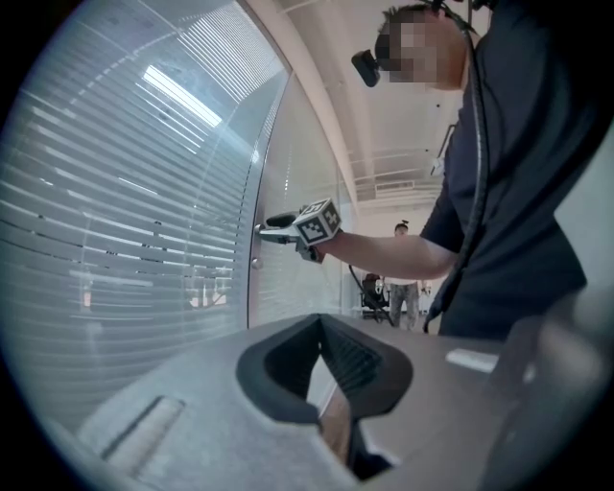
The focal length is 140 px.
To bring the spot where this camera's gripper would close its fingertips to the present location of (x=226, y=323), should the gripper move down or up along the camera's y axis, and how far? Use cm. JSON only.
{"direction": "down", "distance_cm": 13.9}

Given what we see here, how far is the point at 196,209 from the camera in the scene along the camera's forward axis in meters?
0.252

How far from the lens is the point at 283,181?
54.5cm

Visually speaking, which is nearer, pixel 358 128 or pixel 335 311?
pixel 335 311

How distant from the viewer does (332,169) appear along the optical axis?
1.328 meters

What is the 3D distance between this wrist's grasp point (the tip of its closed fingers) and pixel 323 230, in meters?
0.190

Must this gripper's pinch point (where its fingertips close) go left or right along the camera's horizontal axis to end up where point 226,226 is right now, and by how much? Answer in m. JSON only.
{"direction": "left", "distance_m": 0.211}

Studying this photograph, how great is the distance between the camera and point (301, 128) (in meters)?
0.725

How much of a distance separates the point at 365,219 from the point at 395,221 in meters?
0.778

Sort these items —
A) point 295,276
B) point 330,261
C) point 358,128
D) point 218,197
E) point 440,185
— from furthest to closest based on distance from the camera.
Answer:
1. point 440,185
2. point 358,128
3. point 330,261
4. point 295,276
5. point 218,197

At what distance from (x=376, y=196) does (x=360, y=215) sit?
75.6 cm

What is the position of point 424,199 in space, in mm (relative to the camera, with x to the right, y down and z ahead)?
(2539, -967, 2689)

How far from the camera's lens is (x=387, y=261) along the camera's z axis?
0.291m

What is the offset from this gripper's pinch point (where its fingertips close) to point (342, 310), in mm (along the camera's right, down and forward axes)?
(292, 579, 1161)

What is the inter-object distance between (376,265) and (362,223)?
139.11 inches

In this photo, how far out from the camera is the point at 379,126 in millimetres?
1878

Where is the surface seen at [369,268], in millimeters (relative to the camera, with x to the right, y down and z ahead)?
(135, 60, 317)

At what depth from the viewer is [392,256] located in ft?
0.936

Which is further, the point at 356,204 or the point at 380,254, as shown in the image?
the point at 356,204

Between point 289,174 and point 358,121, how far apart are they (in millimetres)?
2261

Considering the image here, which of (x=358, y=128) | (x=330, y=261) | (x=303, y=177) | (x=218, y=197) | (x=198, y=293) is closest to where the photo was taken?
(x=198, y=293)

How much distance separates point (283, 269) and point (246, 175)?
13.16 inches

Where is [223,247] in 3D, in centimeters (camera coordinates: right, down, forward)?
(-20.6, 1.1, 30.8)

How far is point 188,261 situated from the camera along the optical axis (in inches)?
9.20

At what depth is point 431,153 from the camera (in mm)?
2107

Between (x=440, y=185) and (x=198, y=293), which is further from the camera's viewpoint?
(x=440, y=185)

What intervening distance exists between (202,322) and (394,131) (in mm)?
3147
